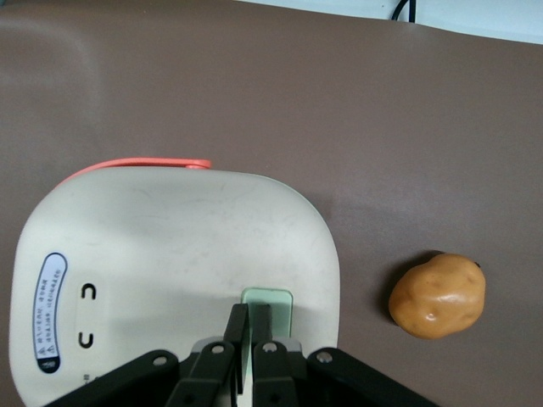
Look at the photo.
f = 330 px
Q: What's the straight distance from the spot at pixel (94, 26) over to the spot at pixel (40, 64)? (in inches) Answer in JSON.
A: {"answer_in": 3.1}
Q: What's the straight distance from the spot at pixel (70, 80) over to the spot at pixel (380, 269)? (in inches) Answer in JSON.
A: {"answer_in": 16.1}
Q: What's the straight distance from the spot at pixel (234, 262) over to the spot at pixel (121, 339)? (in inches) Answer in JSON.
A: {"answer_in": 3.0}
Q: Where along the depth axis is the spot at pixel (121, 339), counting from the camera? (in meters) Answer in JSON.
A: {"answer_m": 0.177}
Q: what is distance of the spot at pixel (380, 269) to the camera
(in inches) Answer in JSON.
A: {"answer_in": 13.7}
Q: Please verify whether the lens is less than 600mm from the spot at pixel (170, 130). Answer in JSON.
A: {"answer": true}
